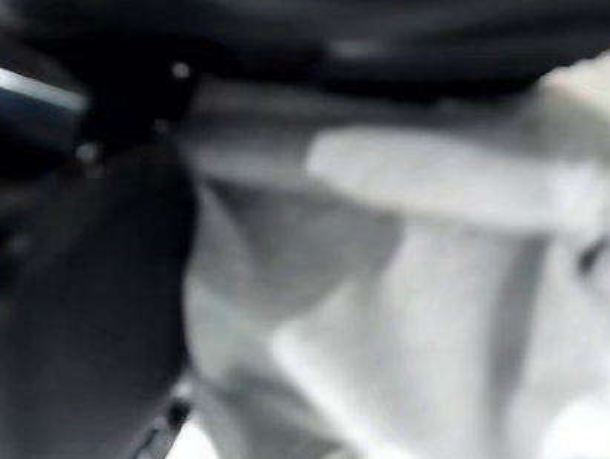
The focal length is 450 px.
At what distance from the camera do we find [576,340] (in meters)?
0.063

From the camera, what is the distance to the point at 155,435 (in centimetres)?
8.7

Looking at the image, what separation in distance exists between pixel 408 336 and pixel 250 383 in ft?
0.099

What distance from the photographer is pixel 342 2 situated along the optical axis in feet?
0.205

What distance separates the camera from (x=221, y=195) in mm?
74

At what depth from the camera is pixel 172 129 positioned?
6.9 cm

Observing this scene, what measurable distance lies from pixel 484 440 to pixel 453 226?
0.106ft

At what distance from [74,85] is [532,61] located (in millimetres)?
66

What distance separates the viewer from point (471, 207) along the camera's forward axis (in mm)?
66

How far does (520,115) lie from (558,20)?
16mm

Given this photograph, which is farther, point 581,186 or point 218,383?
point 218,383

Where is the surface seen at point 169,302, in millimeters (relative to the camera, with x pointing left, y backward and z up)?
(21, -77, -12)

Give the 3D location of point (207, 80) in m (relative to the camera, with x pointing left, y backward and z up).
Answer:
(0.015, -0.072, 0.023)

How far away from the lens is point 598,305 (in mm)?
63

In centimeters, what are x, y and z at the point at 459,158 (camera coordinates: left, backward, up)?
(-2.3, -6.5, 1.1)

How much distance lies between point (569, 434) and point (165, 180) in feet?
0.227

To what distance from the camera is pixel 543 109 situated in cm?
7.0

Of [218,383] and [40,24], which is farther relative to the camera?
[218,383]

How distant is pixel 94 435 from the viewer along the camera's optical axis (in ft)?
0.237
